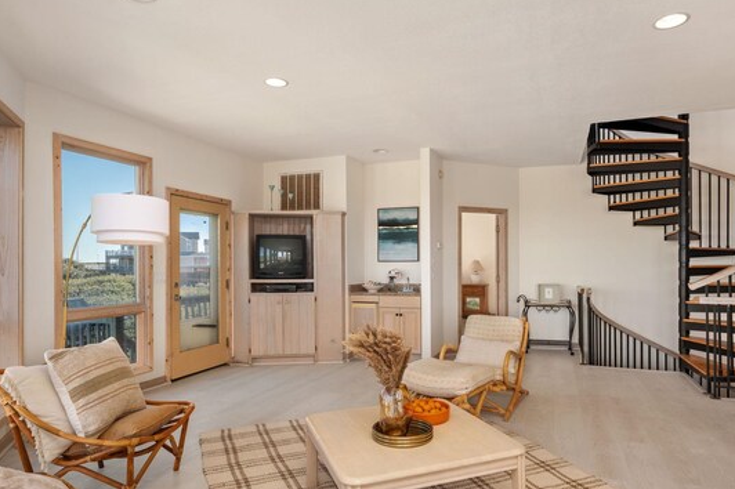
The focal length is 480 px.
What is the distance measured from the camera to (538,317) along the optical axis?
7019mm

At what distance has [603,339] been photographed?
642 cm

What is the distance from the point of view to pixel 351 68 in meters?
3.61

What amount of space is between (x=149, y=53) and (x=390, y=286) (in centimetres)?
404

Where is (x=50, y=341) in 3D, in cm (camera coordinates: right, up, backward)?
(-263, -82, -409)

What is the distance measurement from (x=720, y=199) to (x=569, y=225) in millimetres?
1906

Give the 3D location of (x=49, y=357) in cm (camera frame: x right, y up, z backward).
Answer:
(-172, -61, -266)

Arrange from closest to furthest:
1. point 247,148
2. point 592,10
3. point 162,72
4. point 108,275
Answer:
1. point 592,10
2. point 162,72
3. point 108,275
4. point 247,148

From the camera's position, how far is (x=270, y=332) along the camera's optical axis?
19.9ft

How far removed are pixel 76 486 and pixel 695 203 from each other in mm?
7506

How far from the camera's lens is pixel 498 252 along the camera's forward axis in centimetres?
722

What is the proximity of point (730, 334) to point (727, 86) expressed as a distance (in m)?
2.19

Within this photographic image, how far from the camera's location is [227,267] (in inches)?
241

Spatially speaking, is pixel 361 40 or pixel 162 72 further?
pixel 162 72

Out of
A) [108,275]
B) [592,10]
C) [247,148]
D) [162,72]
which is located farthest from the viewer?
[247,148]

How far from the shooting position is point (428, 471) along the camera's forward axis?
1.97 meters

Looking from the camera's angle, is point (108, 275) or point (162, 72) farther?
point (108, 275)

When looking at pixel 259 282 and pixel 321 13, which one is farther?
pixel 259 282

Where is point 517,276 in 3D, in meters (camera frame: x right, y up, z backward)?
(2.33, -0.51, -7.22)

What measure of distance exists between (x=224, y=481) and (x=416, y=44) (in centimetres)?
298

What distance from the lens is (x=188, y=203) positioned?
560cm

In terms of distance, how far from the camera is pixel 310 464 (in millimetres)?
2639

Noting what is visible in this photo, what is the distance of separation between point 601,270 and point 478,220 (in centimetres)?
295
